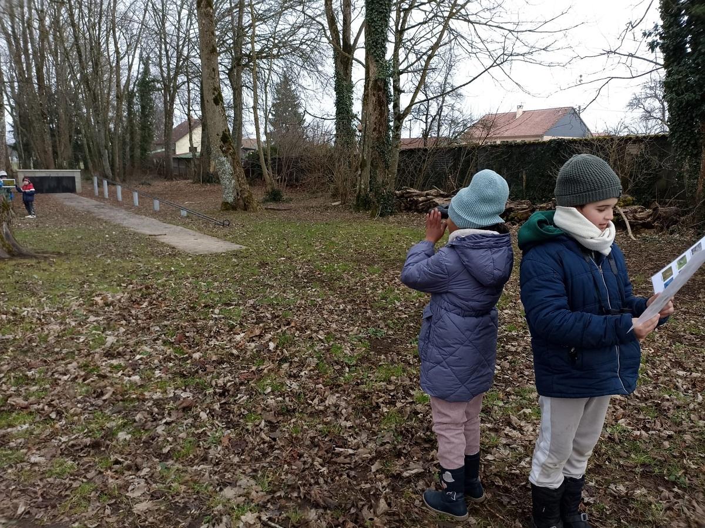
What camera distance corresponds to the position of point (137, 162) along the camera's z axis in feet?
127

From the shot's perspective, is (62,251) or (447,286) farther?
(62,251)

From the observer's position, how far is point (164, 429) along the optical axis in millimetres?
3660

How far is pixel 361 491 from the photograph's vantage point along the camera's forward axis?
2.98m

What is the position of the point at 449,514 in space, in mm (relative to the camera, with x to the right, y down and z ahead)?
(544, 1414, 2695)

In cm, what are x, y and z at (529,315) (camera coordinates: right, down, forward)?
(80, 24, 217)

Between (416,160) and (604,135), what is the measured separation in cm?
753

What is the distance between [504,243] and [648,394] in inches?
109

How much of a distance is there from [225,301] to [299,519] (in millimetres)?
4235

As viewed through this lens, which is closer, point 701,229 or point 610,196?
point 610,196

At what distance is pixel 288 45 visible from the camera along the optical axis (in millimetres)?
19000

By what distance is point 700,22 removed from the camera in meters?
9.66

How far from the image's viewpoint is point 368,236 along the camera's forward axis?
11.8 metres

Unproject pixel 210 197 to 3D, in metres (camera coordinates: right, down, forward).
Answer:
(-7.55, -3.55, 25.48)

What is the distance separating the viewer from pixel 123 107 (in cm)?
3766

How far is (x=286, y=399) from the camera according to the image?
13.5 ft

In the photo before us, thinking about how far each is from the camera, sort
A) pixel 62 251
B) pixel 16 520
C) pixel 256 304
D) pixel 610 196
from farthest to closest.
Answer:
1. pixel 62 251
2. pixel 256 304
3. pixel 16 520
4. pixel 610 196

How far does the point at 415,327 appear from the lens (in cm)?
572

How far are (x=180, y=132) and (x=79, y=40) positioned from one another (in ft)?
174

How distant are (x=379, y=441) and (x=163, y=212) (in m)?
17.2

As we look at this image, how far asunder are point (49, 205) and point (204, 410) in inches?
781

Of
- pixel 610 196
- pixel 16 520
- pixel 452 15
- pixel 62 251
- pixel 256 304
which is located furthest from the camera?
pixel 452 15

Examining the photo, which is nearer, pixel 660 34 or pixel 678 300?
pixel 678 300
